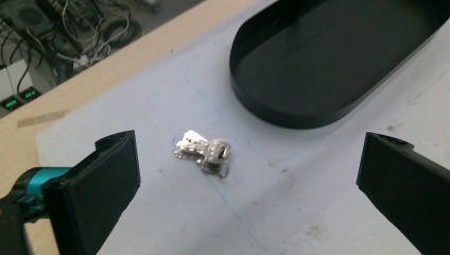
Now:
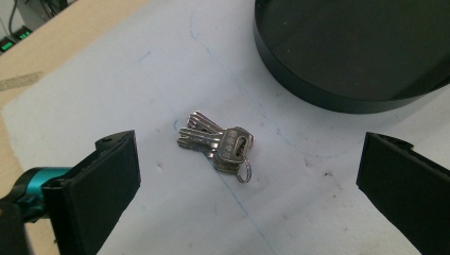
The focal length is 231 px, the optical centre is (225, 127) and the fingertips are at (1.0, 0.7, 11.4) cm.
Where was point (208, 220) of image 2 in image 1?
[197, 209]
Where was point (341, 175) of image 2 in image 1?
[294, 171]
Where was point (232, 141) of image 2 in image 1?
[216, 149]
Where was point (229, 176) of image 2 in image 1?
[213, 176]
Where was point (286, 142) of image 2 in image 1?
[254, 150]
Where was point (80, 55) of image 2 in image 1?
[102, 96]
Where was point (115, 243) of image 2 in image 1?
[121, 233]
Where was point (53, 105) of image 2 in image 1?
[78, 131]
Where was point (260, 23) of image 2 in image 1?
[234, 73]
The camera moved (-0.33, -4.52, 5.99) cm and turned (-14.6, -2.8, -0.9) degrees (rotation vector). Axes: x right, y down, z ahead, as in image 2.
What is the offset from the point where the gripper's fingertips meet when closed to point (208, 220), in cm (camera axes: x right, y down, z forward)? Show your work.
In image 1: (197, 209)
Lens distortion: small
Corrected for the turn = (197, 209) rotated by (14.6, 2.8, 0.9) degrees = (209, 146)
Shift in y = 146 - 220 = -74 px
Pixels from centre = 146 - 127 = 19 px
Depth = (focal length · move down - pixels from centre · move ahead) / shift = (231 · (-4.52) - 19 · 5.99) / (-74) = (-1044.12 - 113.81) / (-74) = -1157.93 / (-74) = 15.6 cm
Right of the camera = (x - centre x) · depth / focal length = (208 - 225) · 15.6 / 231 = -1.1 cm
Down from the camera = (y - centre y) · depth / focal length = (220 - 127) · 15.6 / 231 = 6.3 cm
From the fingertips = (right, down, depth) - fingertips = (-1.1, 6.3, 15.6) - (1.0, 0.7, 11.4) = (-2.1, 5.6, 4.2) cm
Between the fingers? no
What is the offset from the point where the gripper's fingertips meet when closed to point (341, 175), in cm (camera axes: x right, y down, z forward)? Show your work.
In image 1: (294, 171)
Lens distortion: small
Corrected for the turn = (294, 171) rotated by (14.6, 2.8, 0.9) degrees = (305, 113)
Shift in y = 113 - 175 = -62 px
Pixels from centre = 113 - 127 = -14 px
Depth = (focal length · move down - pixels from centre · move ahead) / shift = (231 · (-4.52) - (-14) · 5.99) / (-62) = (-1044.12 - (-83.86)) / (-62) = -960.26 / (-62) = 15.5 cm
Right of the camera = (x - centre x) · depth / focal length = (341 - 225) · 15.5 / 231 = 7.8 cm
Down from the camera = (y - centre y) · depth / focal length = (175 - 127) · 15.5 / 231 = 3.2 cm
From the fingertips = (right, down, depth) - fingertips = (7.8, 3.2, 15.5) - (1.0, 0.7, 11.4) = (6.8, 2.5, 4.1) cm
Between the fingers? no
